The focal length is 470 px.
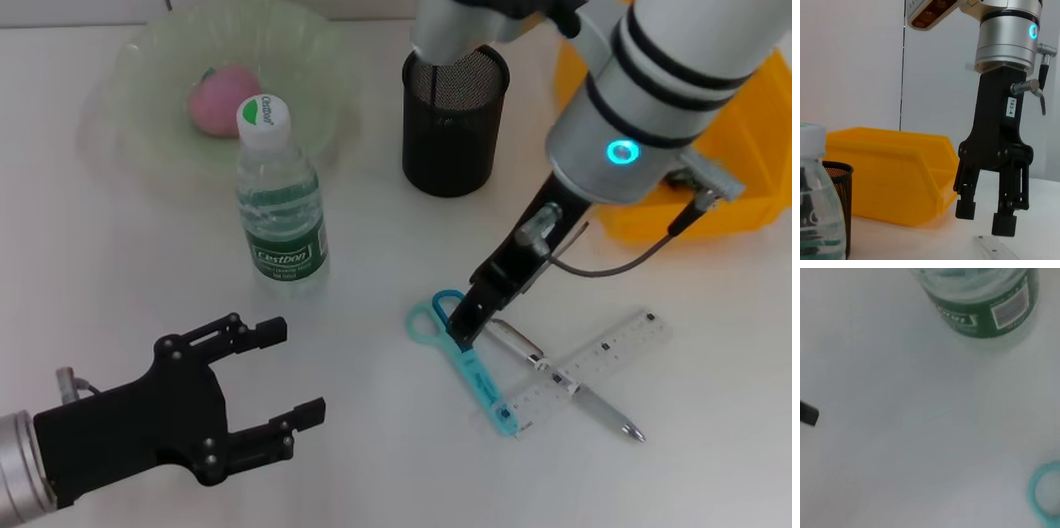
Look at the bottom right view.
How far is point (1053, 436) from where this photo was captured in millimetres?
267

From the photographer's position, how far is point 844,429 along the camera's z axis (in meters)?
0.297

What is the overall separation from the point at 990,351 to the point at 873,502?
11.4 centimetres

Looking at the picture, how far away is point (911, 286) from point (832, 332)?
6.0cm

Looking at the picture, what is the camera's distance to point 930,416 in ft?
0.939

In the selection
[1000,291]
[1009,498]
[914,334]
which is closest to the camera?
[1000,291]

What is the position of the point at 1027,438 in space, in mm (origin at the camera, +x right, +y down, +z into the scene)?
(57, 24, 271)

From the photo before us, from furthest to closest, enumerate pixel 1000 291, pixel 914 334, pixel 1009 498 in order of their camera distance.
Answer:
pixel 914 334 > pixel 1009 498 > pixel 1000 291

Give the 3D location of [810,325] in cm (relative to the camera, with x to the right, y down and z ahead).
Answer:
(-7.9, -4.8, 31.7)

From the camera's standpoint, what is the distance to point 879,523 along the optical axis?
28.1 cm

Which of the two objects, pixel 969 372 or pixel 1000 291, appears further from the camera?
pixel 969 372

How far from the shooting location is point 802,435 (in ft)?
0.993

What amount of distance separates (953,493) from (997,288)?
0.415 ft

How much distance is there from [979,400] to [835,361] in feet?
0.319

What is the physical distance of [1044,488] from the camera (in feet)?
0.863

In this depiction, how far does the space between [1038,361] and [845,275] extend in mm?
141

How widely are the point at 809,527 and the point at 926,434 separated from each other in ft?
0.294

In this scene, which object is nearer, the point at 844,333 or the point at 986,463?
the point at 986,463

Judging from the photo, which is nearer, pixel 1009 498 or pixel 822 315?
pixel 1009 498

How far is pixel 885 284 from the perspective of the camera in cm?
31.1

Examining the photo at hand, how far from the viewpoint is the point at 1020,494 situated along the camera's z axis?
266 mm

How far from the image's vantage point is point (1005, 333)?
0.254 m

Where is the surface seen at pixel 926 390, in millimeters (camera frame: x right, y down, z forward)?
(-2, -5, 290)
